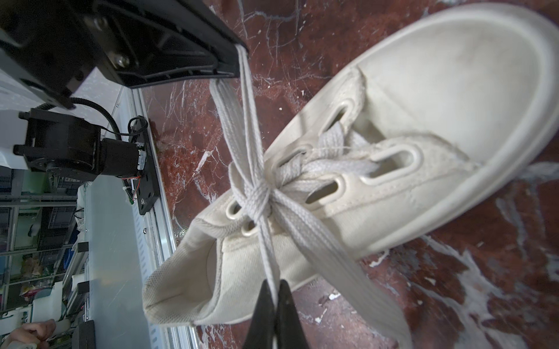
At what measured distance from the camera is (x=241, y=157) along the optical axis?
0.099m

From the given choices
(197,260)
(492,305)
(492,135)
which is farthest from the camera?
(197,260)

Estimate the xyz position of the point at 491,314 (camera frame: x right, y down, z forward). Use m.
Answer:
(0.108, 0.064, 0.097)

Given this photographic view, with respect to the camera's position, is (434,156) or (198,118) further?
(198,118)

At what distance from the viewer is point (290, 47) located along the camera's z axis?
192 millimetres

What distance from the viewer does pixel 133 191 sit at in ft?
1.353

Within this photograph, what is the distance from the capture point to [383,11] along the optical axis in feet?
0.464

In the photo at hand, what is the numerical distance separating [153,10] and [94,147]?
1.067ft

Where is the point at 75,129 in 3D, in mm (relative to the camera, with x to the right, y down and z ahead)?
(-294, -66, 294)

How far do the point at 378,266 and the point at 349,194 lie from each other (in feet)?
0.231

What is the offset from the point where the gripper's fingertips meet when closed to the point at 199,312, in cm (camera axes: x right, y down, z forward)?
(-4.4, 2.9, 2.8)

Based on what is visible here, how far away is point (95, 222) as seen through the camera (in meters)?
0.615

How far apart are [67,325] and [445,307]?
1.010 meters

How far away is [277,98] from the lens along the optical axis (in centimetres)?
19.6

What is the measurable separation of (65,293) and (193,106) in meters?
0.890

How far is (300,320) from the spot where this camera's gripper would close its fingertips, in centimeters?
9.0

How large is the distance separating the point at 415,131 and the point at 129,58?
153mm

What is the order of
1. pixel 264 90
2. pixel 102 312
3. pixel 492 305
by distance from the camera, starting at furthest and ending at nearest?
1. pixel 102 312
2. pixel 264 90
3. pixel 492 305

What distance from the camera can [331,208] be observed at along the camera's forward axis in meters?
0.092

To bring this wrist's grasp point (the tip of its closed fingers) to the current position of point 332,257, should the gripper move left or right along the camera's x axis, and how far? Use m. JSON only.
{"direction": "right", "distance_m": 0.028}

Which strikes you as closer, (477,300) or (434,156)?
(434,156)

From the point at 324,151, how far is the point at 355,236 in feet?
0.131

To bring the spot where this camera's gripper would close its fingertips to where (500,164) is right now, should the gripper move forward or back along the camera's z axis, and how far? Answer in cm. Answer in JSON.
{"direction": "back", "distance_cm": 2.2}

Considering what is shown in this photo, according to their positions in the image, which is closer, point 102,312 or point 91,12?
point 91,12

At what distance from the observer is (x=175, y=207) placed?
307 millimetres

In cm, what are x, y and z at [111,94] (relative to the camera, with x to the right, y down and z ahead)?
(-46.8, -22.3, 57.4)

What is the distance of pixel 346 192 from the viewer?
0.090m
